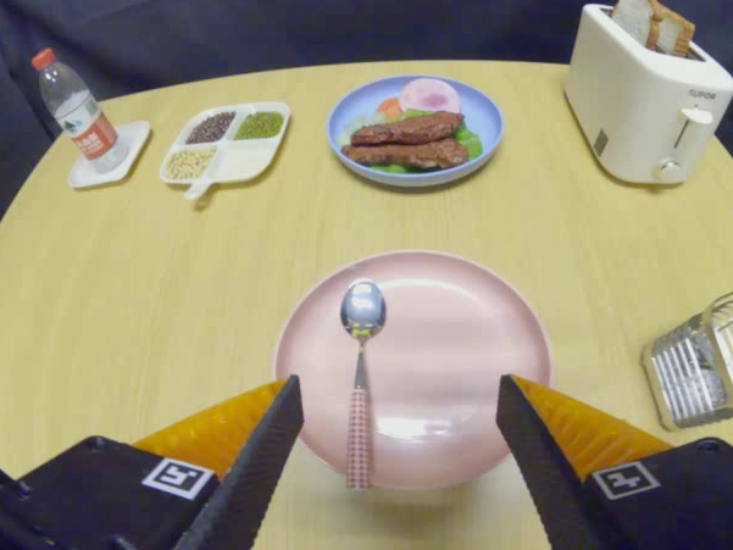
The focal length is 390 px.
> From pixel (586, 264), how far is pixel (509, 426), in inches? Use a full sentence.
The Euclidean distance from pixel (586, 264) to pixel (509, 426) measures 10.1 in.
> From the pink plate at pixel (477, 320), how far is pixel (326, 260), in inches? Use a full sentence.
The Euclidean distance from the pink plate at pixel (477, 320) to pixel (326, 260) measures 5.8 in.
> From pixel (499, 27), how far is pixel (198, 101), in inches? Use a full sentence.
The Euclidean distance from pixel (499, 27) to pixel (198, 101) measures 21.6 in.
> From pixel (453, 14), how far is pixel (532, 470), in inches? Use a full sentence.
The Euclidean distance from pixel (453, 14) to pixel (532, 470) measures 28.6 in.
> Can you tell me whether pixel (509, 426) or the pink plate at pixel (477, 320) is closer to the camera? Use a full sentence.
Comparing pixel (509, 426) with the pink plate at pixel (477, 320), the nearer to the camera is pixel (509, 426).
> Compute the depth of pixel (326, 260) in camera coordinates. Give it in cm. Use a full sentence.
Pixel (326, 260) lies at roughly 36.0 cm from the camera.
